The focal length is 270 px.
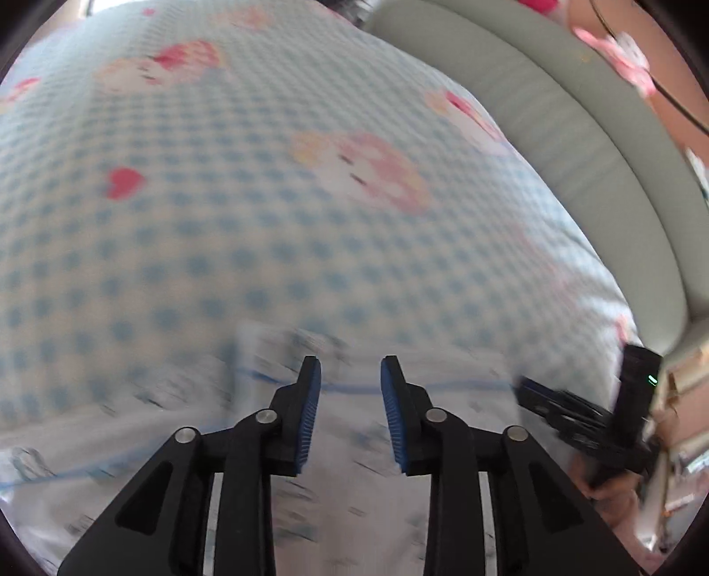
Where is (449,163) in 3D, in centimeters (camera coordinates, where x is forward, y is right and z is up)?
(33.6, 14.2, 18.4)

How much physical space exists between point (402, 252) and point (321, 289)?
0.10 m

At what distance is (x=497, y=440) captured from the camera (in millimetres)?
66

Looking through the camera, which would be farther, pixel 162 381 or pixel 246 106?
pixel 246 106

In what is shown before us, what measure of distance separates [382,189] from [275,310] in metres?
0.18

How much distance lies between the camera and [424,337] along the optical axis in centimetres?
22.2

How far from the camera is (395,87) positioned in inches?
14.48

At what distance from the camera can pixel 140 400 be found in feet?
0.34

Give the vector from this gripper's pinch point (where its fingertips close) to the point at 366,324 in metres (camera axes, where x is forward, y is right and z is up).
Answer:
(0.071, 0.014, 0.012)

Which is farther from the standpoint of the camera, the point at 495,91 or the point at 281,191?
the point at 495,91

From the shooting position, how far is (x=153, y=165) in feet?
0.55

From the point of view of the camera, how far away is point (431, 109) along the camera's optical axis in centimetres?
36.6

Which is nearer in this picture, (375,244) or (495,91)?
(375,244)

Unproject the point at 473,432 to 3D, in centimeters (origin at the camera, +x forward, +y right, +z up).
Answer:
(7.1, 3.9, -4.3)

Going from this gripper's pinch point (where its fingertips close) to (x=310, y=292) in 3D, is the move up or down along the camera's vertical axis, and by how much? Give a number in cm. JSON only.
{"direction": "up", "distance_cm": 3.6}

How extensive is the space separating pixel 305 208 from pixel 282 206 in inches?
0.78

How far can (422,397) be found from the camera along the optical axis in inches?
3.56

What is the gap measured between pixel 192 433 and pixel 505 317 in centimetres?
28.7

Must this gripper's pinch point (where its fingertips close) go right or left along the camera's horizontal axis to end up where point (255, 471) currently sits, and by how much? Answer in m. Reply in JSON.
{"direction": "left", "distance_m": 0.023}

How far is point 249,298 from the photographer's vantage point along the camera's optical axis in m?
0.17

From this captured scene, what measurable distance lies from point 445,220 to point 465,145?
0.597ft

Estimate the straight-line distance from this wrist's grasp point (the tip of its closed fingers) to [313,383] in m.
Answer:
0.04

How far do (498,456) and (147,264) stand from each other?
20.1 centimetres

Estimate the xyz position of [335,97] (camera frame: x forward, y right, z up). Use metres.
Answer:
(0.325, -0.019, 0.287)

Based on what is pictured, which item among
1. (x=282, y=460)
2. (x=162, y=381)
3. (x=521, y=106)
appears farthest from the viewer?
(x=521, y=106)

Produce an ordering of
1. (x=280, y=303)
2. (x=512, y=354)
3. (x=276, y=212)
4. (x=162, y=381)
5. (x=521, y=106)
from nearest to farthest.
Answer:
1. (x=162, y=381)
2. (x=280, y=303)
3. (x=276, y=212)
4. (x=512, y=354)
5. (x=521, y=106)

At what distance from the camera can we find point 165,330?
0.436 feet
